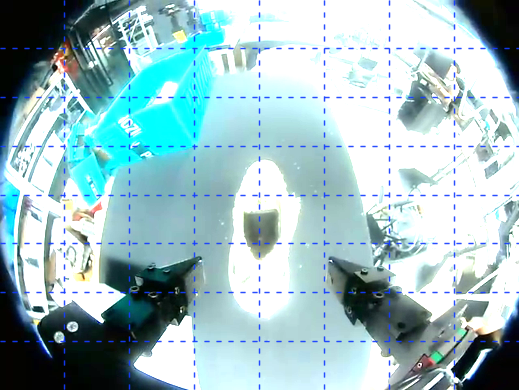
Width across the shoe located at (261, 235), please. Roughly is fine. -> ~0.07 metres
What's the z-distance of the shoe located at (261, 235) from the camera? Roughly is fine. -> ~0.24 metres
